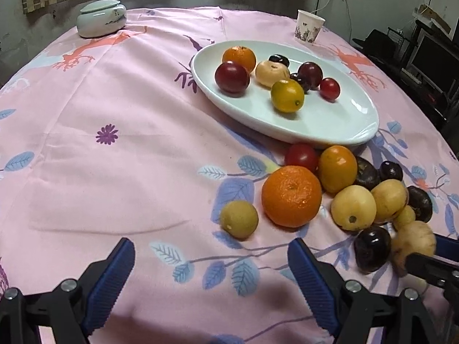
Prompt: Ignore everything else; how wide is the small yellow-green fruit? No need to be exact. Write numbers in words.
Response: three centimetres

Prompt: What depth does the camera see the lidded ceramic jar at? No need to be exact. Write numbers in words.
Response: thirty-nine centimetres

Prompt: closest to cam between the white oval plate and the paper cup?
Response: the white oval plate

